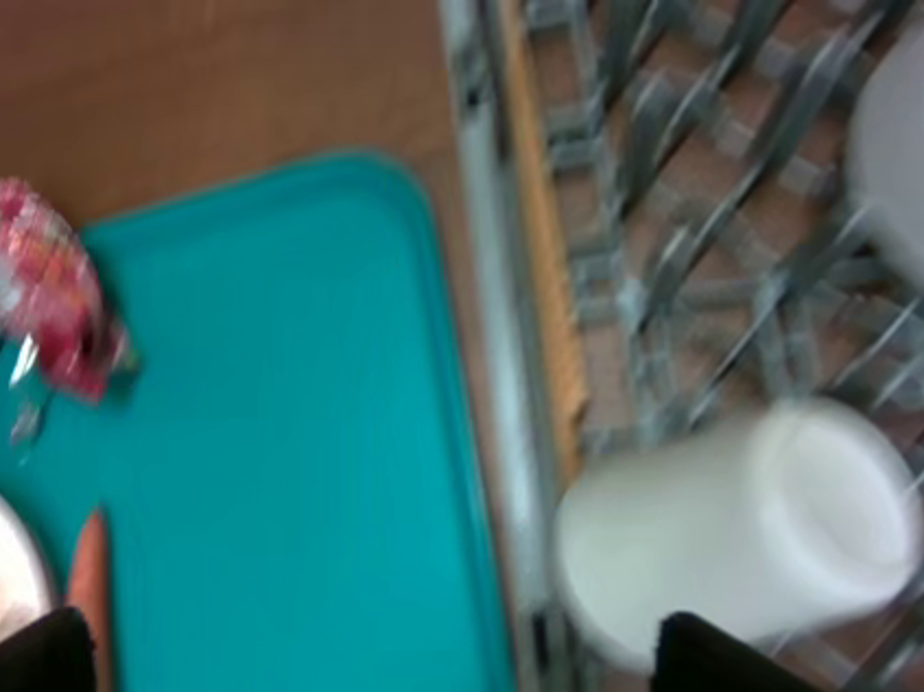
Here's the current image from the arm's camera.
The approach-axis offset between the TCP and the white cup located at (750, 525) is 8.2 cm.
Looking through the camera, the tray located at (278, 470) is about 35.2 cm away.
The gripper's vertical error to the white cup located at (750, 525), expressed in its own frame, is 3.7 cm down.
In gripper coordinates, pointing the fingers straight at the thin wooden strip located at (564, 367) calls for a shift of 7.9 cm to the right and 4.2 cm down.
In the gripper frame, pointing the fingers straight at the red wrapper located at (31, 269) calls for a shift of 18.5 cm to the left and 2.8 cm down.
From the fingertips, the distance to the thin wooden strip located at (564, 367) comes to 21.9 cm.
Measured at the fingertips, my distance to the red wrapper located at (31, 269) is 35.3 cm.
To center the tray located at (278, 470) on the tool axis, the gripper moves 4.8 cm to the left and 11.1 cm down.
